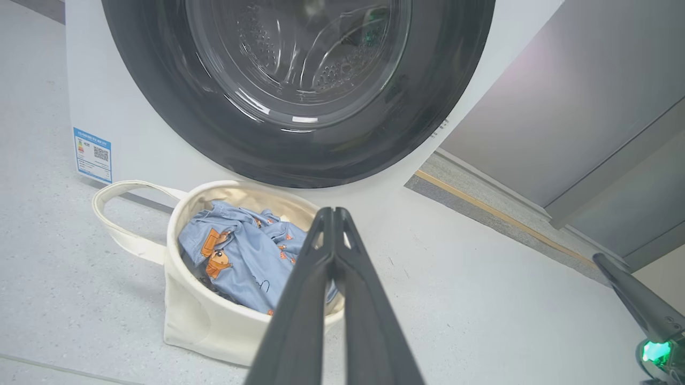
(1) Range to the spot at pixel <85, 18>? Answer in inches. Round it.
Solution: 14 inches.
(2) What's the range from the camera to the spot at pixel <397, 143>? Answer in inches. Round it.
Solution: 16 inches.
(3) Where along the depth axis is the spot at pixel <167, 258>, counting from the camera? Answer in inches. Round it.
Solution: 13 inches.
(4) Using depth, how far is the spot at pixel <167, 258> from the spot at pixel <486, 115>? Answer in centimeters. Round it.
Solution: 151 centimeters.
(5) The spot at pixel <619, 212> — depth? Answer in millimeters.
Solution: 1655 millimeters.
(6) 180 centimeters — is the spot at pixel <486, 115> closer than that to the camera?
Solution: Yes.
